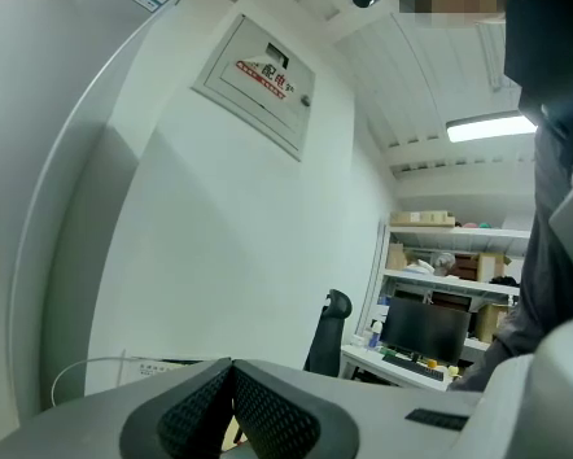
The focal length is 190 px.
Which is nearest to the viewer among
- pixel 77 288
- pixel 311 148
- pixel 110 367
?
pixel 110 367

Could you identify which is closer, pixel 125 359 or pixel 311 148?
pixel 125 359

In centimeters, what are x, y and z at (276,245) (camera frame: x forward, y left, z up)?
(71.8, 3.4, -5.9)

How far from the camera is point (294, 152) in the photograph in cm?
80.1

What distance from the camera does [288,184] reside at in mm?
769

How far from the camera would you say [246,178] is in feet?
2.079

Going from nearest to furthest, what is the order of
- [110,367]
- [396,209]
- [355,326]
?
[110,367] < [355,326] < [396,209]

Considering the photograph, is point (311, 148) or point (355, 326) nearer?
point (311, 148)

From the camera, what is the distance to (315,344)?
1.009 metres

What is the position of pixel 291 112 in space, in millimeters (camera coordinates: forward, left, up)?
(797, -36, 494)

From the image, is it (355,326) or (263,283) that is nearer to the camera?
(263,283)

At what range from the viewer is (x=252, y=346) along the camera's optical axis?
2.071ft

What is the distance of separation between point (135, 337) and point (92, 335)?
11.5 cm

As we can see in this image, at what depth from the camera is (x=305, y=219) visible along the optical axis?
83.3 cm

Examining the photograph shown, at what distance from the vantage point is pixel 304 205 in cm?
82.9

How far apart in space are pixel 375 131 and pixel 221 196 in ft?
7.739

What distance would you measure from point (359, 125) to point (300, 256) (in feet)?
5.766

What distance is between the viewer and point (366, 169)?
1933 millimetres

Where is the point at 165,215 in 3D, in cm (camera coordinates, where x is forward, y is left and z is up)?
(44.5, 30.9, 4.5)

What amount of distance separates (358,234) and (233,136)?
1.431 meters

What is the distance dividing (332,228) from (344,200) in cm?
19.1

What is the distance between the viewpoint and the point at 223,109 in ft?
1.905

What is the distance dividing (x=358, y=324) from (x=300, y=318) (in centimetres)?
132.9
